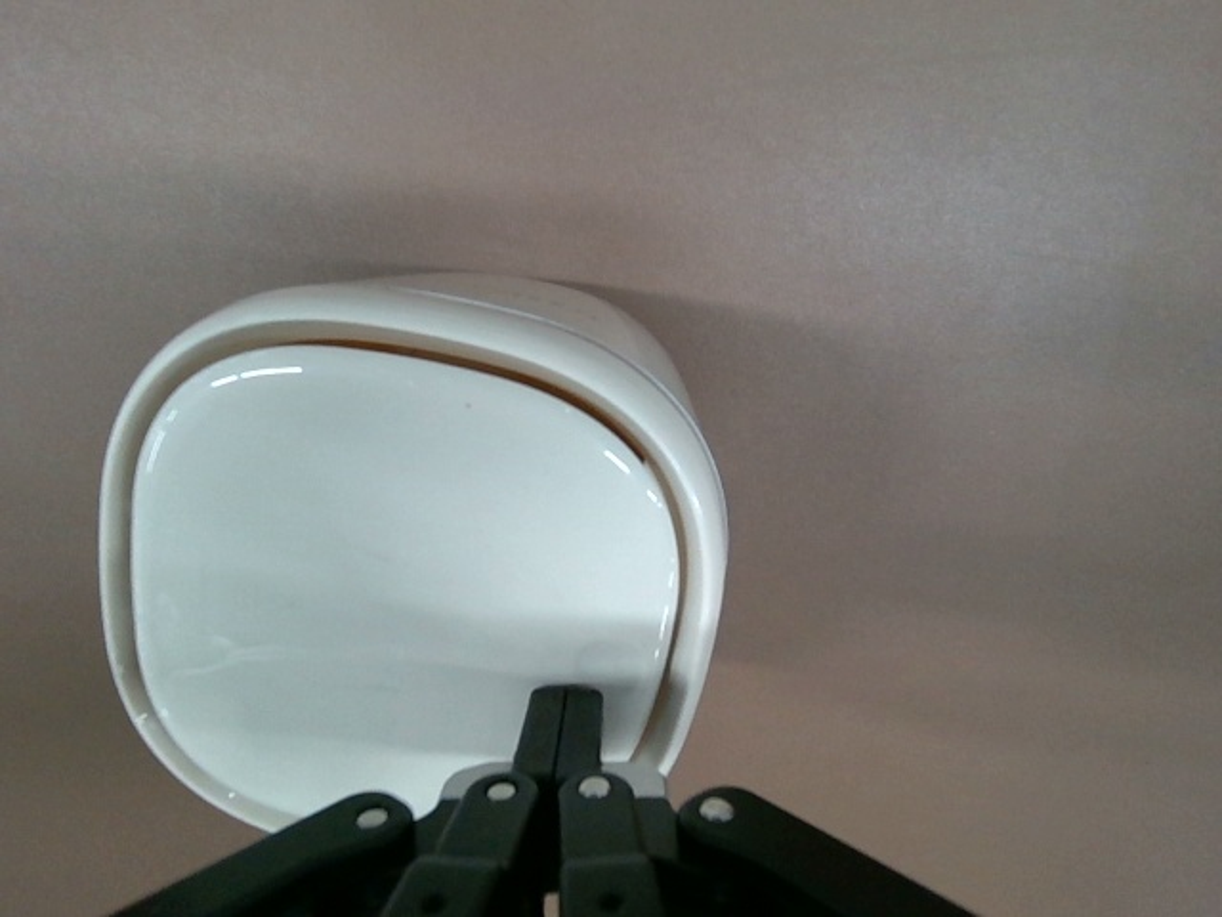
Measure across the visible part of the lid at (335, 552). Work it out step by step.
True span ≈ 13.3 cm
Edge pixels: (103, 577), (723, 513)
Span in pixels = √((723 - 103)² + (577 - 513)²) = 623 px
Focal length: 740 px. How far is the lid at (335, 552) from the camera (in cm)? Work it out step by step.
Distance = focal length × true span / span in pixels = 740 × 13.3 / 623 = 15.8 cm
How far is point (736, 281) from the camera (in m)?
0.260
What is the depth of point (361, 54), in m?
0.245
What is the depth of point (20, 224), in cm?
26.9
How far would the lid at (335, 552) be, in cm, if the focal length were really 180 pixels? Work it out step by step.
Distance = focal length × true span / span in pixels = 180 × 13.3 / 623 = 3.8 cm
